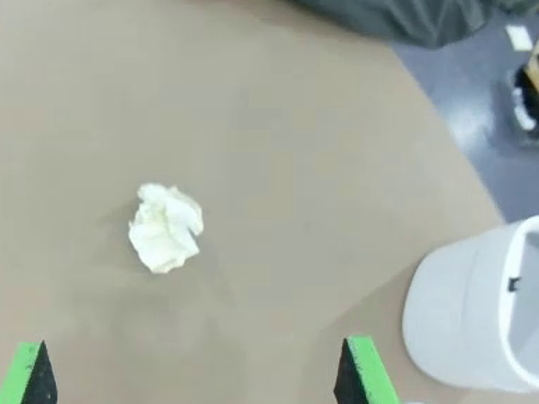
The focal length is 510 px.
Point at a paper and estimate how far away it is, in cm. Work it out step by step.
Position in the image: (168, 221)
Edges: (159, 273), (171, 187)
Span in the image = √((171 − 159)² + (273 − 187)²) = 87 px
Actual span ≈ 6.9 cm
Depth = focal length × actual span ÷ span in the image = 510 × 6.9 ÷ 87 = 40.4 cm
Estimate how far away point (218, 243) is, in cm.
42.6
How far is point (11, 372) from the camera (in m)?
0.117
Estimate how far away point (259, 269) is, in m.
0.427
